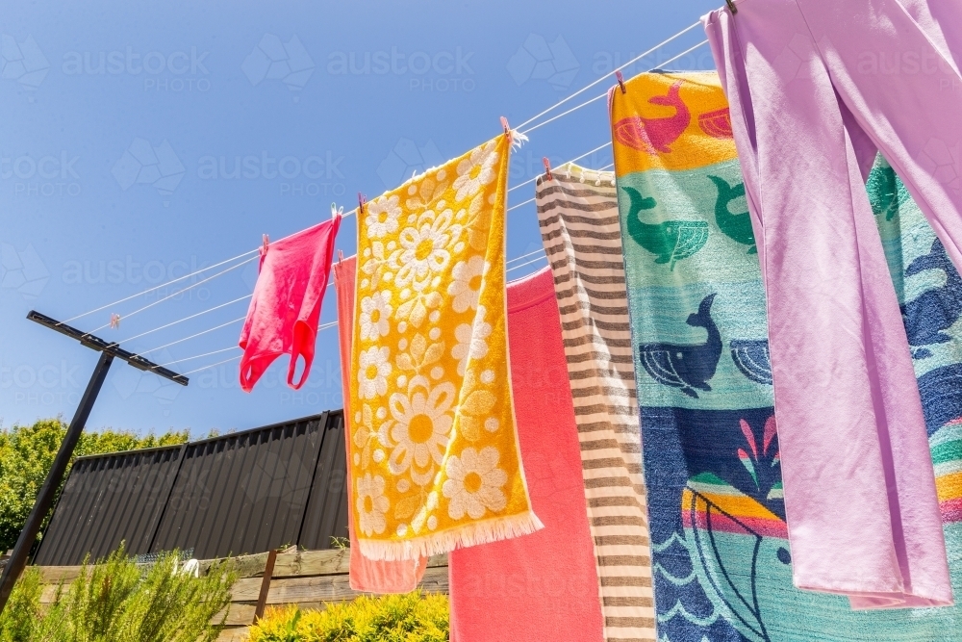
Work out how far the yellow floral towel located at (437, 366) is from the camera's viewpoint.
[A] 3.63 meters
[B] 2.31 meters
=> B
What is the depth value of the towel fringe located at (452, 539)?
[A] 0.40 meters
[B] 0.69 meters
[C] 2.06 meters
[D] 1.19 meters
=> C
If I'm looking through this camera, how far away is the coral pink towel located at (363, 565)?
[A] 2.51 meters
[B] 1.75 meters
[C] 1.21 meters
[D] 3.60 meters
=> A
